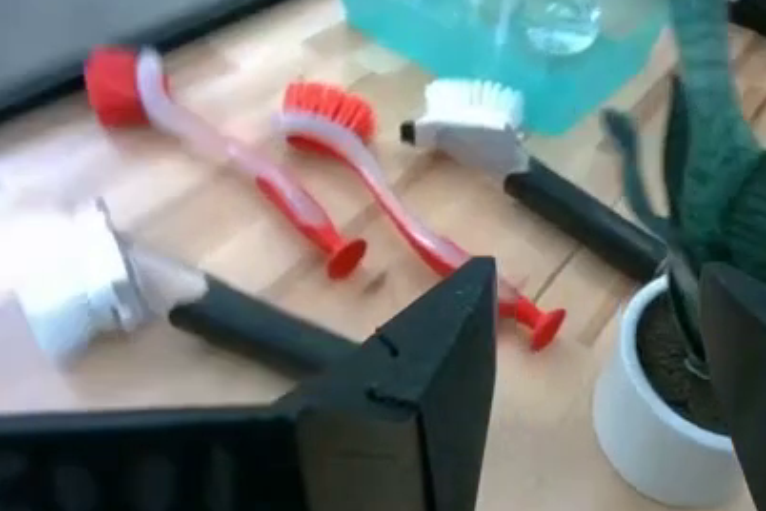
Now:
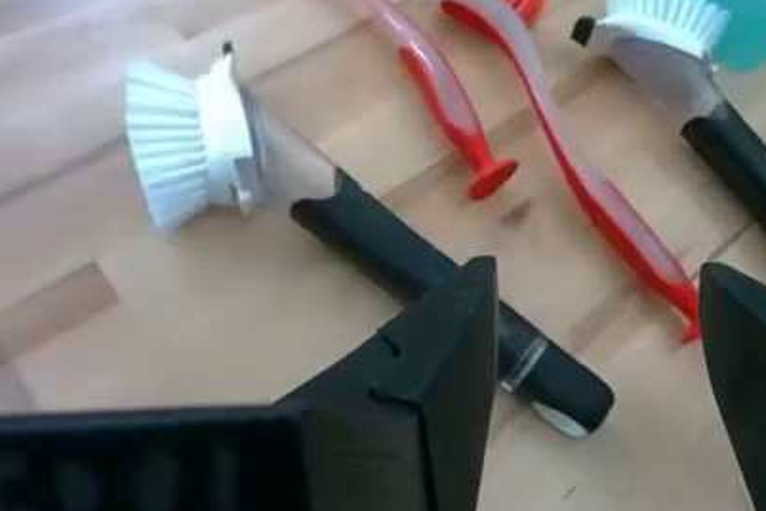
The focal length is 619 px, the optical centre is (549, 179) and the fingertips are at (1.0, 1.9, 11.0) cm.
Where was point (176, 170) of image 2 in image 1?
[61, 305]
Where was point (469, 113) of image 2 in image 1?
[320, 214]
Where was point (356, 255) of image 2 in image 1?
[239, 344]
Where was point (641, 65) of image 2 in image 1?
[463, 149]
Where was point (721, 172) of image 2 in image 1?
[543, 213]
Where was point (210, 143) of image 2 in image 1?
[90, 277]
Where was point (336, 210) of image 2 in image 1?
[213, 311]
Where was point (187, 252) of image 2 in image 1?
[79, 380]
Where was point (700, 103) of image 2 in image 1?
[514, 165]
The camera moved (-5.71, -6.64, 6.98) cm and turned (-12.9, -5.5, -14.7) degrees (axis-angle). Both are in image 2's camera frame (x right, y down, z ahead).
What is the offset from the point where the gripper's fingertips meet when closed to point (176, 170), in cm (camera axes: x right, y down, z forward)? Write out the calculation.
Match in image 1: (61, 305)
Lens distortion: small
Corrected for the turn = (61, 305) rotated by (12.9, 5.5, 14.7) degrees = (152, 50)
Parallax in y = 50 - 170 = -120 px
Pixels from centre = 50 - 179 = -129 px
Depth = (focal length * move down - pixels from centre * move ahead) / parallax = (619 * (-6.64) - (-129) * 6.98) / (-120) = (-4110.16 - (-900.42)) / (-120) = -3209.74 / (-120) = 26.7 cm
Right of the camera ~ -16.2 cm
Down from the camera ~ -0.4 cm
Offset = (right, down, depth) - fingertips = (-16.2, -0.4, 26.7) - (1.0, 1.9, 11.0) = (-17.2, -2.3, 15.7) cm
Is that point where the fingertips would close? no
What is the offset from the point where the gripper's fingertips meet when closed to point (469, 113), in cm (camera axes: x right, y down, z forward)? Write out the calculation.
Match in image 1: (320, 214)
Lens distortion: small
Corrected for the turn = (320, 214) rotated by (12.9, 5.5, 14.7) degrees = (397, 24)
Parallax in y = 24 - 113 = -89 px
Pixels from centre = 24 - 179 = -155 px
Depth = (focal length * move down - pixels from centre * move ahead) / parallax = (619 * (-6.64) - (-155) * 6.98) / (-89) = (-4110.16 - (-1081.9)) / (-89) = -3028.26 / (-89) = 34.0 cm
Right of the camera = (x - centre x) * depth / focal length = (469 - 549) * 34.0 / 619 = -4.4 cm
Down from the camera = (y - centre y) * depth / focal length = (113 - 179) * 34.0 / 619 = -3.6 cm
Offset = (right, down, depth) - fingertips = (-4.4, -3.6, 34.0) - (1.0, 1.9, 11.0) = (-5.4, -5.5, 23.0) cm
Is that point where the fingertips would close? no
